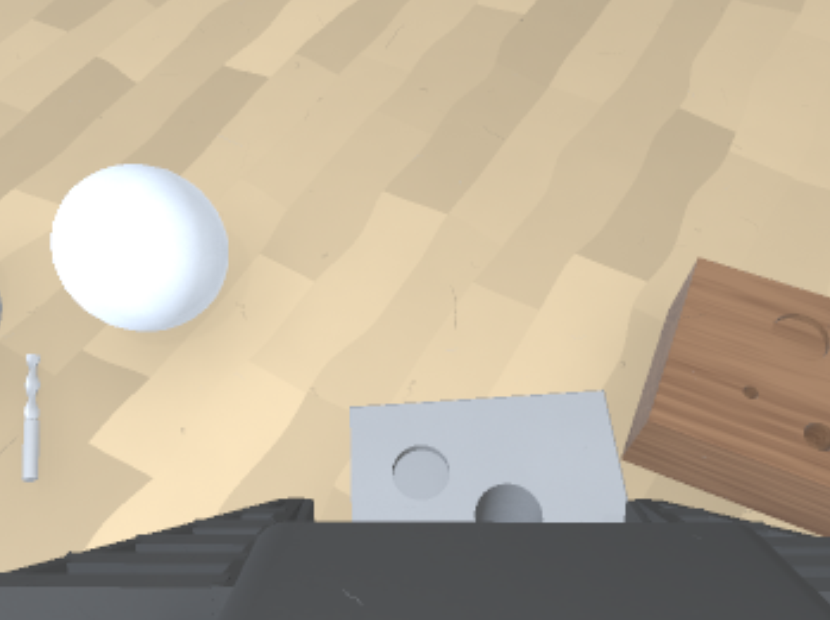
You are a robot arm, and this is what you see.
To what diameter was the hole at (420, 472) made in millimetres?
15
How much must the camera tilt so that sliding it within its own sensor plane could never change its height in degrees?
34
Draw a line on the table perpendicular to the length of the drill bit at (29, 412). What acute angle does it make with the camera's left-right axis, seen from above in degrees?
12
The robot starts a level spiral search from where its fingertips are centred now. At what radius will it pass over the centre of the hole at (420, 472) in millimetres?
24
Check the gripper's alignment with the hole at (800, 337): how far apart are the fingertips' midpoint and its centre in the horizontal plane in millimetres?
151
